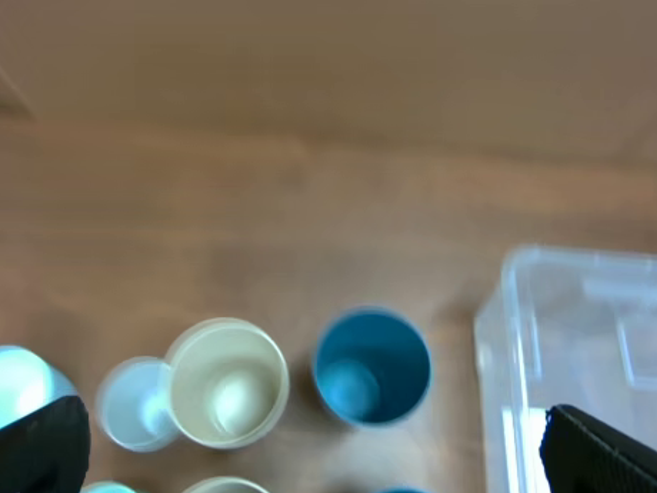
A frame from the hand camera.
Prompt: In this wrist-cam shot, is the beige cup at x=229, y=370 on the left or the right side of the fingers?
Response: left

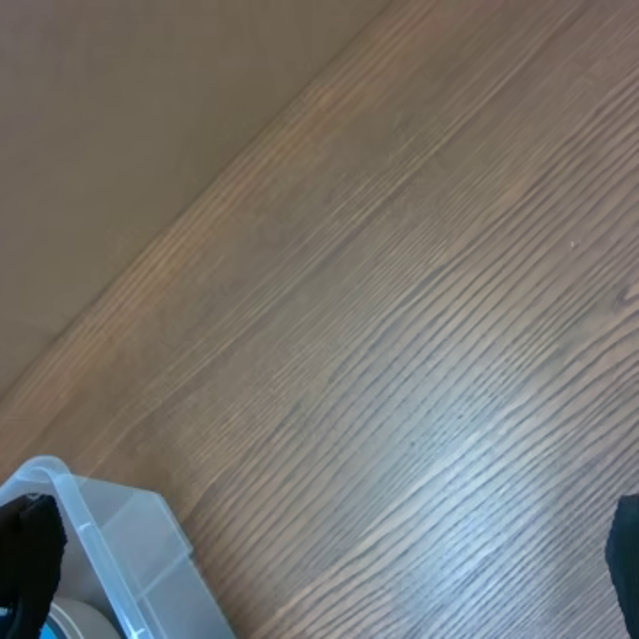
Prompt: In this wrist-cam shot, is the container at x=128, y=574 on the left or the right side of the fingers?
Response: left

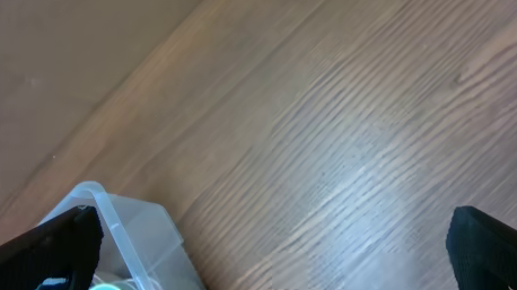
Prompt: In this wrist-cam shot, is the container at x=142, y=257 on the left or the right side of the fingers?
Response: left

